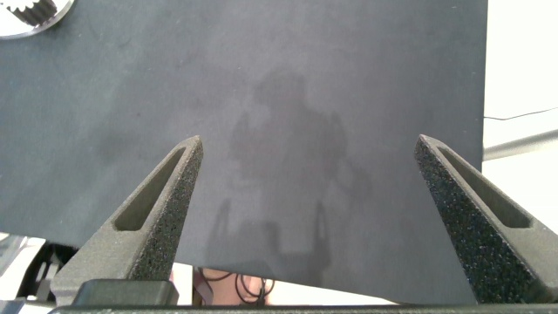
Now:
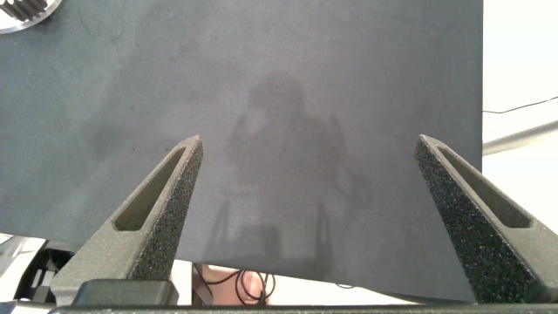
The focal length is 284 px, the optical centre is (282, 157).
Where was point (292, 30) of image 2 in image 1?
[297, 39]
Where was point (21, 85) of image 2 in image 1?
[31, 90]
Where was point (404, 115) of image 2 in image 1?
[407, 125]
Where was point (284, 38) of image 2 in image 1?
[289, 47]
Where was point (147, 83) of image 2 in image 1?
[154, 90]
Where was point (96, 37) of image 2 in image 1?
[104, 44]
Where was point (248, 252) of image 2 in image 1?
[250, 258]
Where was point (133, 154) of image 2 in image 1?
[139, 160]
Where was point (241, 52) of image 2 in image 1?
[247, 60]
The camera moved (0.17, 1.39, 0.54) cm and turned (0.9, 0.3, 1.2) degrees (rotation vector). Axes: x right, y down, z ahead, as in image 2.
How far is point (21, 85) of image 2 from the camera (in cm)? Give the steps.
In image 1: (31, 90)
Lens distortion: small
Without the rotation = (31, 90) rotated by (-0.9, -0.3, -1.2) degrees = (28, 100)
Shift in y = 100 − 85 = 15 px
Pixels from centre = 100 − 157 = -57 px
Depth = (focal length × move down − pixels from centre × move ahead) / shift = (284 × 1.39 − (-57) × 0.54) / 15 = (394.76 − (-30.78)) / 15 = 425.54 / 15 = 28.4 cm
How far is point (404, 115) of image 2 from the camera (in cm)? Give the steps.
In image 1: (407, 125)
Lens distortion: small
Without the rotation = (407, 125) rotated by (-0.9, -0.3, -1.2) degrees = (404, 127)
Shift in y = 127 − 115 = 12 px
Pixels from centre = 127 − 157 = -30 px
Depth = (focal length × move down − pixels from centre × move ahead) / shift = (284 × 1.39 − (-30) × 0.54) / 12 = (394.76 − (-16.2)) / 12 = 410.96 / 12 = 34.2 cm
